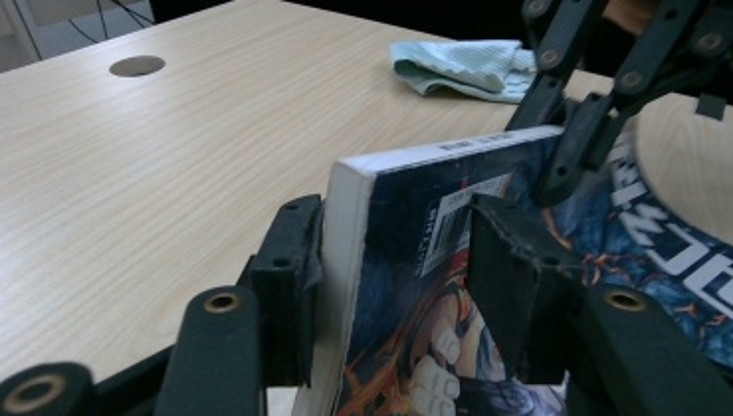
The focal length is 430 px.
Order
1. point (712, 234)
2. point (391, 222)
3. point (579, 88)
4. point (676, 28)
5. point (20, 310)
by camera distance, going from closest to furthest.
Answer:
point (391, 222) → point (676, 28) → point (20, 310) → point (712, 234) → point (579, 88)

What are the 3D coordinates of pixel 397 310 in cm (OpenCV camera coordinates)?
(0.8, 2.6, 11.2)

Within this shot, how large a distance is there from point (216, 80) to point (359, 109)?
0.14 m

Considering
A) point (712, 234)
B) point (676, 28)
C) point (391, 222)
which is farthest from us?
point (712, 234)

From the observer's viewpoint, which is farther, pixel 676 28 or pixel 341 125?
pixel 341 125

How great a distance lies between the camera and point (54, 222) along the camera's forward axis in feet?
0.79

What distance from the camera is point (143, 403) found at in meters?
0.06

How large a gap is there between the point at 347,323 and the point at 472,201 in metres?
0.04

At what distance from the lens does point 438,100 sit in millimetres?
372

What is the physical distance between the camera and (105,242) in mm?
232

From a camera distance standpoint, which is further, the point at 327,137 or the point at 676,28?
the point at 327,137

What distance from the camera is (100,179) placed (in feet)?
0.89

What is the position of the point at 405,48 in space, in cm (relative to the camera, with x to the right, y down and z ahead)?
(3.4, -14.2, 38.0)

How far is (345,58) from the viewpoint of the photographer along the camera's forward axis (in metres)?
0.43

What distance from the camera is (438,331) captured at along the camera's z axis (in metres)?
0.13

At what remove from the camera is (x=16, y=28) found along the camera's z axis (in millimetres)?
1121

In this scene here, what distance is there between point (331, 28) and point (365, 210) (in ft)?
1.56

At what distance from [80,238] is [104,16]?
1337 millimetres

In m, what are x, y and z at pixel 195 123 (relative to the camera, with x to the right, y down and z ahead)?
(-0.131, -0.065, 0.327)

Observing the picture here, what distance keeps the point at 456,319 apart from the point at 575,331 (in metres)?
0.06

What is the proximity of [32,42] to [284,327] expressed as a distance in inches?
58.69

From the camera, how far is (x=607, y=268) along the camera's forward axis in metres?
0.23
